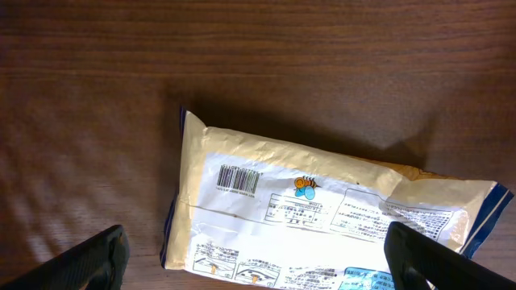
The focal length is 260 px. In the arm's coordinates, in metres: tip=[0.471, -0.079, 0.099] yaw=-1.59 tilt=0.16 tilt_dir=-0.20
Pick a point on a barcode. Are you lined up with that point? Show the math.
Barcode: at (237, 178)
Going straight down, the gripper lands at: (254, 166)
Error right in the image ~ -0.011 m
Error up in the image ~ -0.008 m
Image right, in the arm's axes = (cos(yaw), sin(yaw)) = (cos(-1.59), sin(-1.59)) = (-0.019, -1.000)
Image up, in the arm's axes = (-sin(yaw), cos(yaw)) = (1.000, -0.019)
Move = error right * image right + error up * image up = -0.011 * (-0.019, -1.000) + (-0.008) * (1.000, -0.019) = (-0.008, 0.011) m
Target = tip + move = (0.471, -0.079) + (-0.008, 0.011) = (0.463, -0.068) m
Distance to move = sqrt((-0.008)**2 + 0.011**2) = 0.014 m
Lined up (within 0.02 m)? 0.014 < 0.02, so yes
